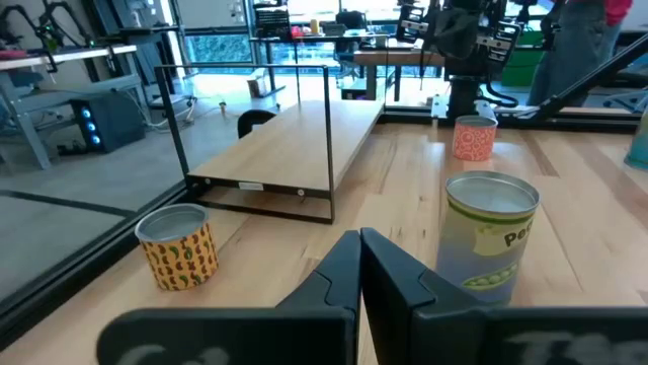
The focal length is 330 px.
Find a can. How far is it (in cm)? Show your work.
Location: (493, 199)
Edges: (445, 223), (524, 247)
Apparent size = sqrt((524 - 445)^2 + (247 - 223)^2) = 83 px
Physical size: about 5.7 cm
Depth = focal length * physical size / apparent size = 330 * 5.7 / 83 = 22.7 cm
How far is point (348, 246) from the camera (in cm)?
9.0
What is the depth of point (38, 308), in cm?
28.5
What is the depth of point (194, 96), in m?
3.964
